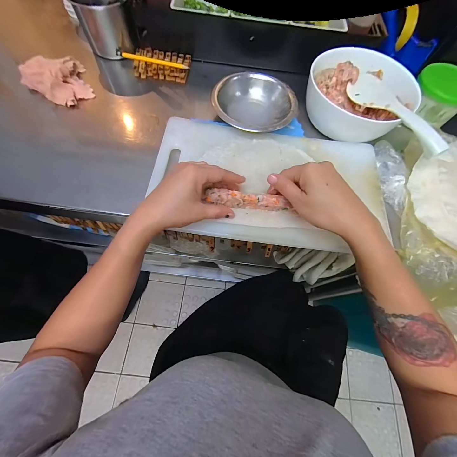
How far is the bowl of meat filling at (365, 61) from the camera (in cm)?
38.5
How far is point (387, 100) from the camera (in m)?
0.336
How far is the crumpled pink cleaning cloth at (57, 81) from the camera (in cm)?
39.5
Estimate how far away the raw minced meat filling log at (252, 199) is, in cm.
31.8
